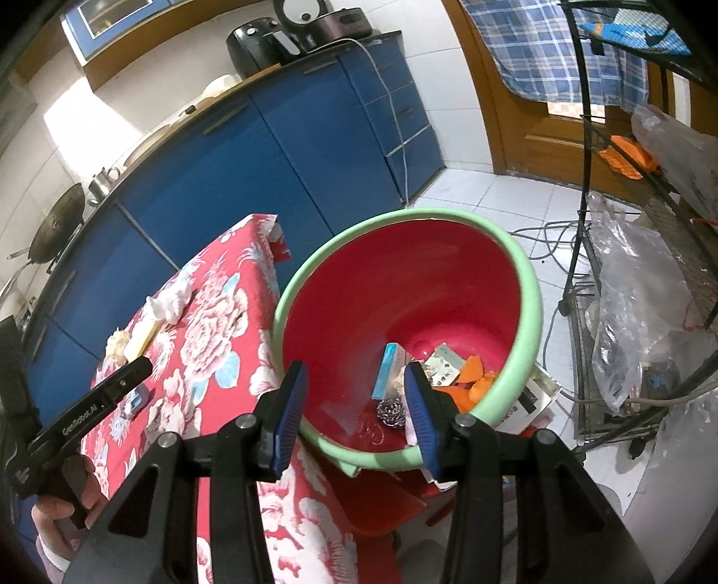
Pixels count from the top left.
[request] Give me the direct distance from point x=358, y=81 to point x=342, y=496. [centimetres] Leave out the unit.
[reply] 115.3
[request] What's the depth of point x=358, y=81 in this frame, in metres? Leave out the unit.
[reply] 0.801
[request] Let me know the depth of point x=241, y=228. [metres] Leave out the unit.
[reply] 0.415
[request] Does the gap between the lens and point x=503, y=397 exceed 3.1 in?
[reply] yes
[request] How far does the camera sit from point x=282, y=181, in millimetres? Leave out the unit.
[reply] 783
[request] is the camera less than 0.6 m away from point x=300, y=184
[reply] no
